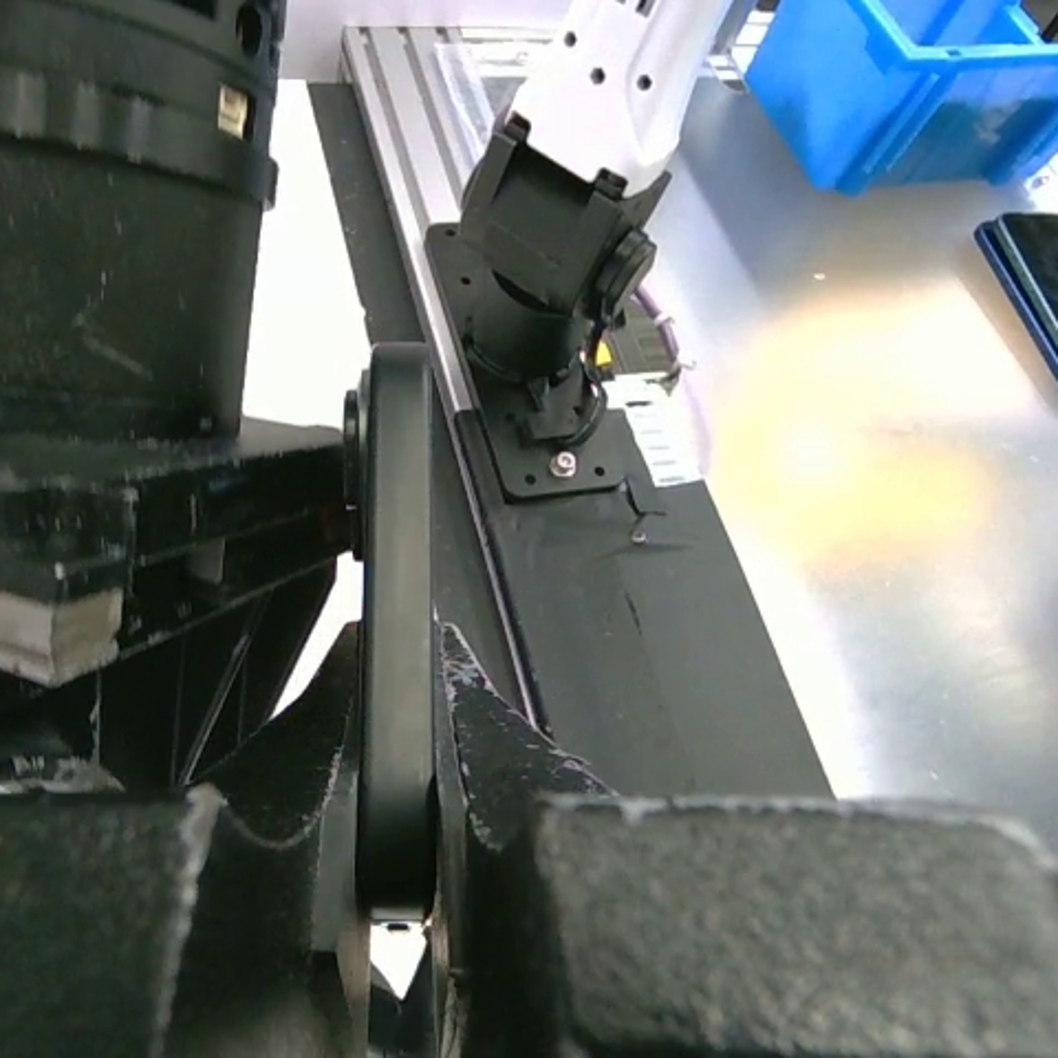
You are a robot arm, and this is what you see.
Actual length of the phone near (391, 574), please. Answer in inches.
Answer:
2.9
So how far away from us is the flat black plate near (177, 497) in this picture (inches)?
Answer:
3.7
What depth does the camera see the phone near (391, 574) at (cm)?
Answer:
10.4
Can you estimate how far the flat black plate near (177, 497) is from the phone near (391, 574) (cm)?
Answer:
2.7
